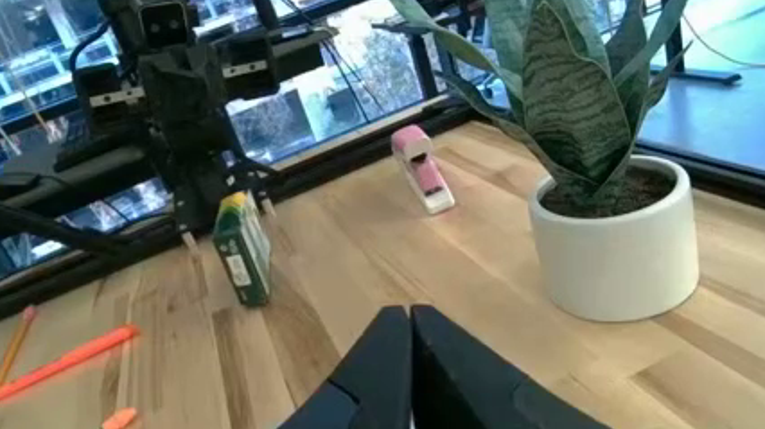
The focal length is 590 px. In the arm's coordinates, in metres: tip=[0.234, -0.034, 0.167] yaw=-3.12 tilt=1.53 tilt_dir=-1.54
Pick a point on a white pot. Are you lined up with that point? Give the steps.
White pot: pixel (618, 261)
Spot straight below the gripper: below the image
Gap right in the image ≈ 0.108 m
Gap up in the image ≈ 0.215 m
Image right, in the arm's axes = (cos(yaw), sin(yaw)) = (cos(-3.12), sin(-3.12)) = (-1.000, -0.022)
Image up, in the arm's axes = (-sin(yaw), cos(yaw)) = (0.022, -1.000)
Move = gap right × image right + gap up × image up = 0.108 × (-1.000, -0.022) + 0.215 × (0.022, -1.000) = (-0.103, -0.217) m
Goal = tip + move = (0.234, -0.034) + (-0.103, -0.217) = (0.131, -0.251) m
Length of the move = √((-0.103)² + (-0.217)²) = 0.240 m
Lined up (within 0.02 m)? 0.240 ≥ 0.02, so no
